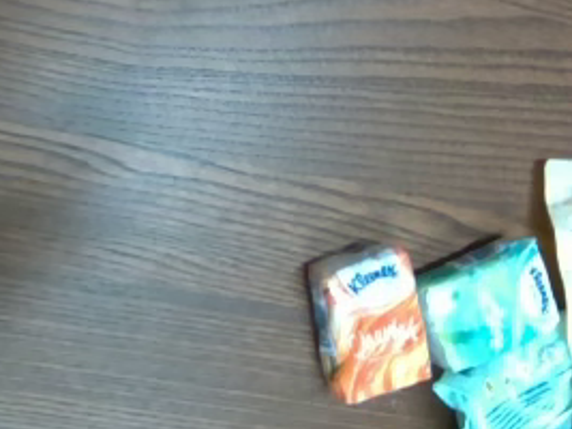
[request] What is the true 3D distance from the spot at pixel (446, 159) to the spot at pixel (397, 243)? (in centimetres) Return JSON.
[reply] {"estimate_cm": 5.7}
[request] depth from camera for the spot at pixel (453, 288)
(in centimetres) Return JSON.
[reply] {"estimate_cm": 40.2}
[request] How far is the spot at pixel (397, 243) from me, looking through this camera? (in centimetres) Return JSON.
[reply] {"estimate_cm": 41.8}
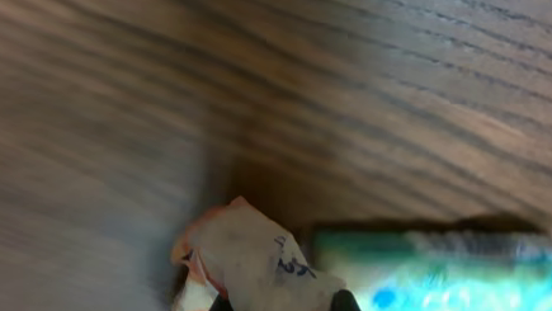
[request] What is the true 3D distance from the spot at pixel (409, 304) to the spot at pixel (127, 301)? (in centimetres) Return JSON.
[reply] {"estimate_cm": 9.5}
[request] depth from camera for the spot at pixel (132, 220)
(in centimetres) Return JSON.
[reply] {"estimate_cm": 13.1}
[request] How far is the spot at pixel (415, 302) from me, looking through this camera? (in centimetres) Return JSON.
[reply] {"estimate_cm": 12.2}
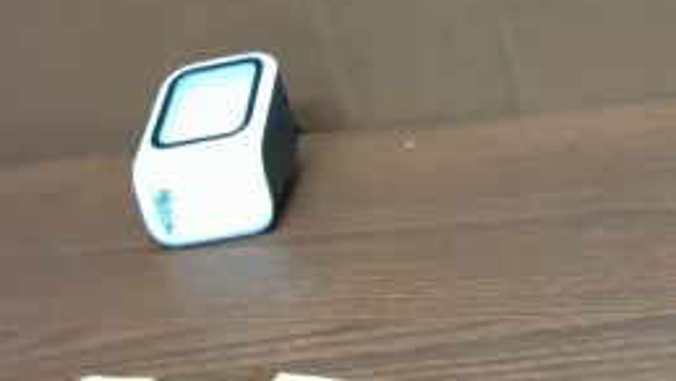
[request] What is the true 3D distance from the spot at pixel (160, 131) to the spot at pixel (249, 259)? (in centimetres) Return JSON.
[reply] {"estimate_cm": 11.5}
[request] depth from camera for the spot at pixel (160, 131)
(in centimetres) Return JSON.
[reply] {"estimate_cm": 60.7}
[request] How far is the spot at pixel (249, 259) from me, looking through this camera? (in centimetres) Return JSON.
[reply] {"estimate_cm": 56.2}
